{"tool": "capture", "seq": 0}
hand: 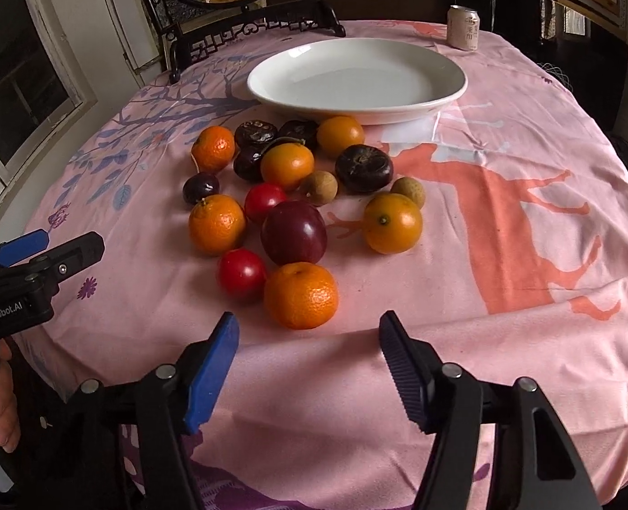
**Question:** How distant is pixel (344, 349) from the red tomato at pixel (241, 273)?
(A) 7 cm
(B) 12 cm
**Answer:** (A)

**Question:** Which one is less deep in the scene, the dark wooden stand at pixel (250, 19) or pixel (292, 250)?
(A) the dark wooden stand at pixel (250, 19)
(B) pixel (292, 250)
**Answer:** (B)

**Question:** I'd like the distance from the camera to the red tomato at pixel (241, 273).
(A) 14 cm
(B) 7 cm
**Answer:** (A)

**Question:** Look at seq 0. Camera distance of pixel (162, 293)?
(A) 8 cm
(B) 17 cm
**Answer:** (B)

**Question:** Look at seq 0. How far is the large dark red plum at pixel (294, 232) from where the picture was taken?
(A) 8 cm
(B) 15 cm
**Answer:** (B)

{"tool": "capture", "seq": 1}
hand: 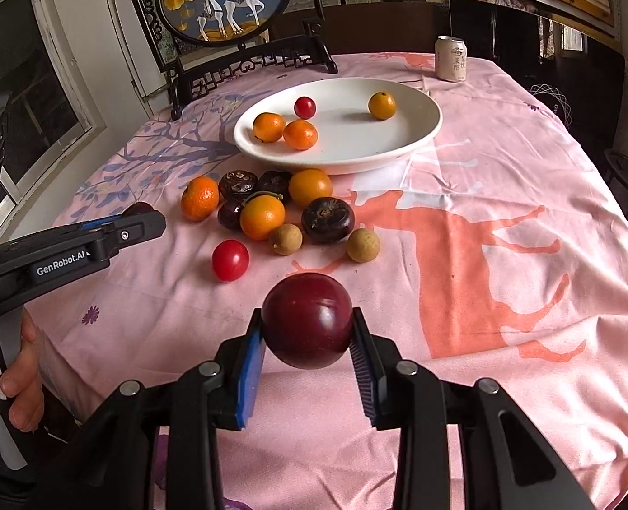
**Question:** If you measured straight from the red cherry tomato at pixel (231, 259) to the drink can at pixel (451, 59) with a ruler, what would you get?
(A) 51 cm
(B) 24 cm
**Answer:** (A)

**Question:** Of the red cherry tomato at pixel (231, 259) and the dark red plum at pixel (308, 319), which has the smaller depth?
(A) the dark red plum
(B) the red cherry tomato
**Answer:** (A)

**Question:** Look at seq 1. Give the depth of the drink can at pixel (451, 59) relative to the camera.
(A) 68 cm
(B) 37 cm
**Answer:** (B)

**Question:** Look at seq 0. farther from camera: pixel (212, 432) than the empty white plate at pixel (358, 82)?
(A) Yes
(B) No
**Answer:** (B)

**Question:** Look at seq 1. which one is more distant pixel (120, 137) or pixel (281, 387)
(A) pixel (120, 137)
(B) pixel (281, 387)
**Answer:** (A)

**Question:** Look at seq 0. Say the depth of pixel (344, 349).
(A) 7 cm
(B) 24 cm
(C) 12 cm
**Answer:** (C)

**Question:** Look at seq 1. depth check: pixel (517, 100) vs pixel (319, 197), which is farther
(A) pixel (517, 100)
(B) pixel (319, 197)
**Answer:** (A)

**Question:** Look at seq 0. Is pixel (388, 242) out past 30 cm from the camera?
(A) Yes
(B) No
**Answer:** (B)

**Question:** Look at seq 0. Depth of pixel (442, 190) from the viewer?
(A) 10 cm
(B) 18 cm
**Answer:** (B)

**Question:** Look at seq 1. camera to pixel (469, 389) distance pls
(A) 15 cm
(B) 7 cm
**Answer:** (B)

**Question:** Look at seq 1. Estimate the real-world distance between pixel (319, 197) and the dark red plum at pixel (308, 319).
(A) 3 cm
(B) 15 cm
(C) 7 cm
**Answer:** (B)

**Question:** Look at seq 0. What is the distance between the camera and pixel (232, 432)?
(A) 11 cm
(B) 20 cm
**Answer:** (A)

